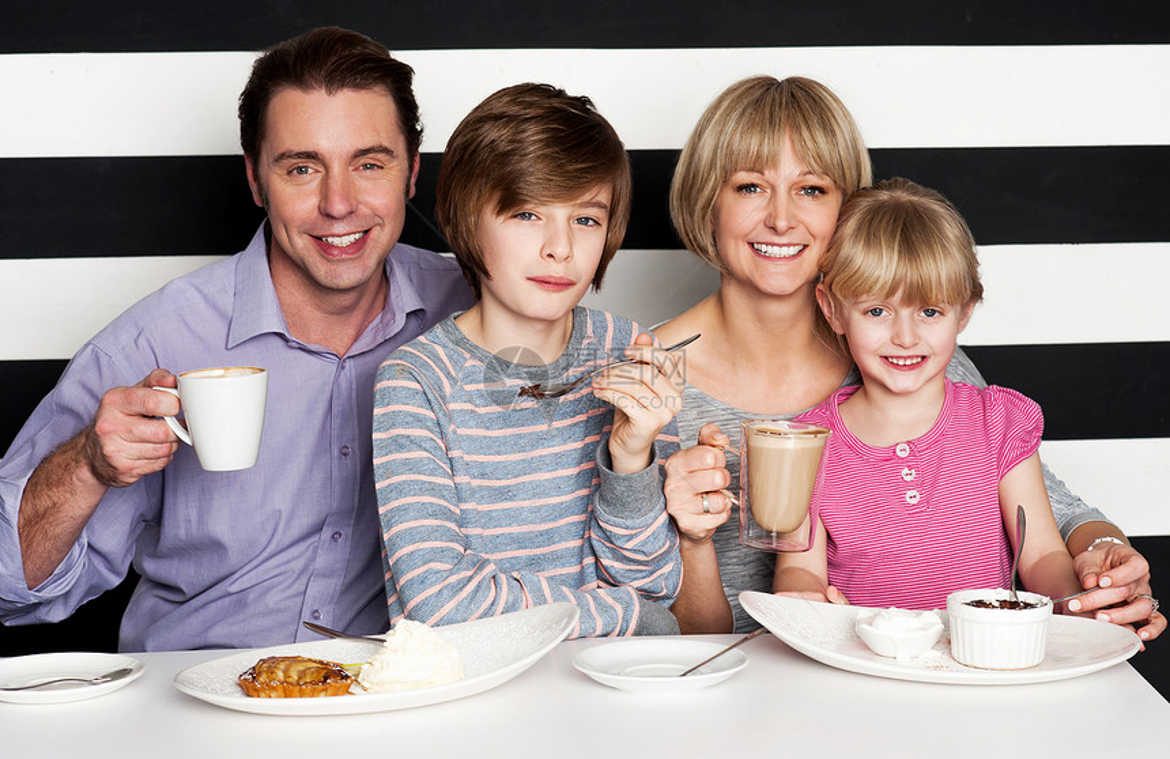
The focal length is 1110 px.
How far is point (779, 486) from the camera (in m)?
1.451
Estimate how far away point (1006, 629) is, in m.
1.255
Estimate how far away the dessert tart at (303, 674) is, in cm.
119.4
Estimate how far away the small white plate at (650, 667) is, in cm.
129.5
